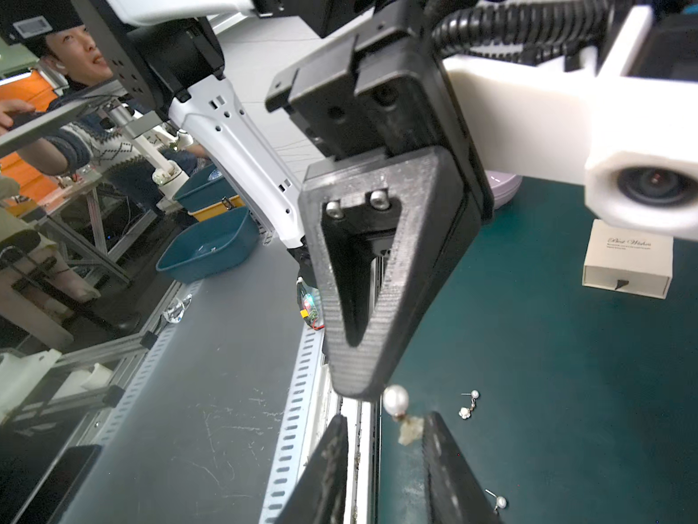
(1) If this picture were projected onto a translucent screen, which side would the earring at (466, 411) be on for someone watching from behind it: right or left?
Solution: Left.
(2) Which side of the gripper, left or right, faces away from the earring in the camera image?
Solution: Left.
